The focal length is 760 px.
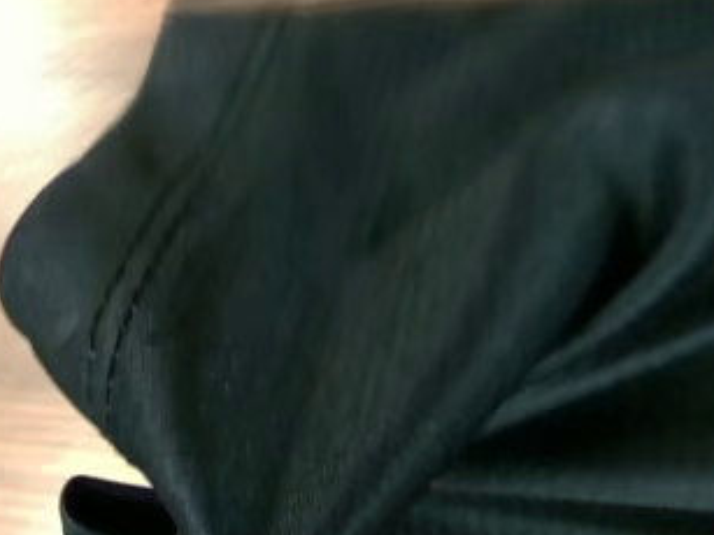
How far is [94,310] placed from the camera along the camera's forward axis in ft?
0.798

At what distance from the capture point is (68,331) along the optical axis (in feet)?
0.812

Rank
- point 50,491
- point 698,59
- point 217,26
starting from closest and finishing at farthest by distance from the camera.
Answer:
1. point 698,59
2. point 217,26
3. point 50,491

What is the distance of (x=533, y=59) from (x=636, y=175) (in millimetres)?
43

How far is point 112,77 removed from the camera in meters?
0.240

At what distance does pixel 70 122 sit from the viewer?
9.62 inches

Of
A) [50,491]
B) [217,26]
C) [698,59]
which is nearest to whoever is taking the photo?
[698,59]

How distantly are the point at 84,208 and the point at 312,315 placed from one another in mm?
87

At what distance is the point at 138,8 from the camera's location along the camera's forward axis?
235mm

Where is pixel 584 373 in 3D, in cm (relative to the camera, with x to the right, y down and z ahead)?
(6.1, 2.9, 21.8)

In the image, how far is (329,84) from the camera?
0.232 metres

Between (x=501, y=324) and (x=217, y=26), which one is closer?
(x=501, y=324)

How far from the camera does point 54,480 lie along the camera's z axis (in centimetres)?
26.9

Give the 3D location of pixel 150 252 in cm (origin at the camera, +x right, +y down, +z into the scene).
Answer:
(-6.8, -0.5, 24.0)

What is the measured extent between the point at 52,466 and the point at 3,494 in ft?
0.083

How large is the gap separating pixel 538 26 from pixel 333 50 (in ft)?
0.195

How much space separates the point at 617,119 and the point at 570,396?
0.251 ft

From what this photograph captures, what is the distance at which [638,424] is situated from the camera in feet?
0.710

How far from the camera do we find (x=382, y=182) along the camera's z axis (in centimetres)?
23.1

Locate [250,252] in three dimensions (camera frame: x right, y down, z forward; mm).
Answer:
(-34, -5, 237)

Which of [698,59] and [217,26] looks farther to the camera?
[217,26]

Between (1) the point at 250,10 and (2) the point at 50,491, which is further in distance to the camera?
(2) the point at 50,491

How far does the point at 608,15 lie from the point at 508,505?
14.0 cm
